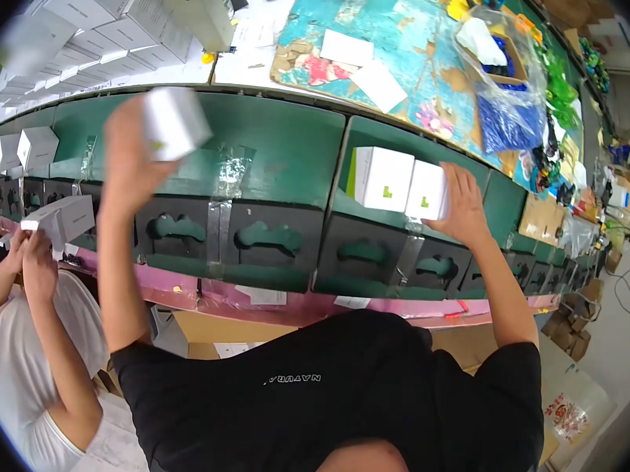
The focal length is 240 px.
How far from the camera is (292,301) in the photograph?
0.658 m

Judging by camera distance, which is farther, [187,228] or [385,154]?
[187,228]

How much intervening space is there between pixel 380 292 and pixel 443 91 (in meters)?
0.502

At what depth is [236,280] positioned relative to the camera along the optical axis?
49.2 cm

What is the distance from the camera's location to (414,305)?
0.726 meters

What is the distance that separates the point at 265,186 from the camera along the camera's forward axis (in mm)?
460

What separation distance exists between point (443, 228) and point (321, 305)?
1.321 ft

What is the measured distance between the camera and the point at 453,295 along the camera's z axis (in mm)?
585

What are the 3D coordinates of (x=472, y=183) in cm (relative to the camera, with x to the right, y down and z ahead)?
(28.2, -9.5, 36.2)

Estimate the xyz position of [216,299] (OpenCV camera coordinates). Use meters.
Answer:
(-0.280, 0.180, 0.633)

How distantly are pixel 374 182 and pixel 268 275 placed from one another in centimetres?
28.0

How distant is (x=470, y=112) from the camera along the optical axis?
42.7 cm

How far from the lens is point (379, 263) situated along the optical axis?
1.776ft

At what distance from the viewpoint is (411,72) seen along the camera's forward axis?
394 millimetres

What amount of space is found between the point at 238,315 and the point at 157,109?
23.08 inches

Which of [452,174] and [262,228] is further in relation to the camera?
[262,228]

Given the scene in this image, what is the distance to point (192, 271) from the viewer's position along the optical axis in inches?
19.78

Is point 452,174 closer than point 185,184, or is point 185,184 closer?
point 452,174

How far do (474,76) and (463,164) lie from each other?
228 mm

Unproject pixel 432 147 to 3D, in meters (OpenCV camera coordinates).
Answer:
(0.259, -0.197, 0.469)

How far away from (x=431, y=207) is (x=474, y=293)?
0.372 metres
